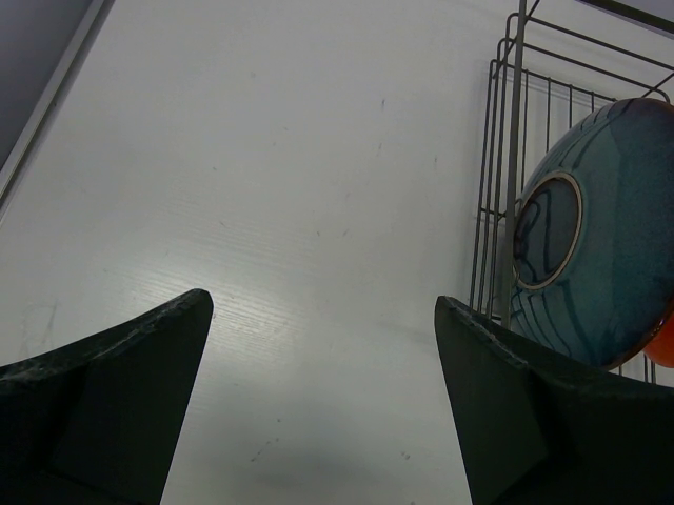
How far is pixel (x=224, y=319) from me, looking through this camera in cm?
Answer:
36.6
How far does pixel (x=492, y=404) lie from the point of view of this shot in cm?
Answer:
9.5
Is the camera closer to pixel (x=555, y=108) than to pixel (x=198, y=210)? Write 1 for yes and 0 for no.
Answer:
0
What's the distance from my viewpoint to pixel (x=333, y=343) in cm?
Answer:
37.8
